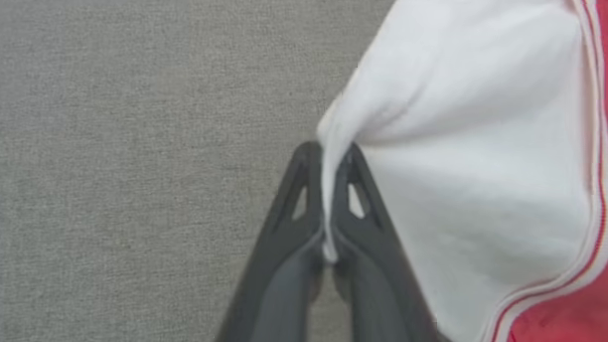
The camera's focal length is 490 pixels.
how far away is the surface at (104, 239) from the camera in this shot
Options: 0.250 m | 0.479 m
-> 0.250 m
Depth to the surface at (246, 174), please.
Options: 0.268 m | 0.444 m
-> 0.268 m
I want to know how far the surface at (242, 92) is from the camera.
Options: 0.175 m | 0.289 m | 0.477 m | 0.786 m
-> 0.289 m
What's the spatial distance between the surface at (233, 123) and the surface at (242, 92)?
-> 0.022 m
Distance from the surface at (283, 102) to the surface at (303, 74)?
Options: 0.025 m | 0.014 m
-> 0.025 m
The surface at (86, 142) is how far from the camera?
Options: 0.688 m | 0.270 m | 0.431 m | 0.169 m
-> 0.270 m
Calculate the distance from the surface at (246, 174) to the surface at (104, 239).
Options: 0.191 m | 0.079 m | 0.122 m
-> 0.079 m
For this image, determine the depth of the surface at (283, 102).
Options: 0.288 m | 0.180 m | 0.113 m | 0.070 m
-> 0.288 m
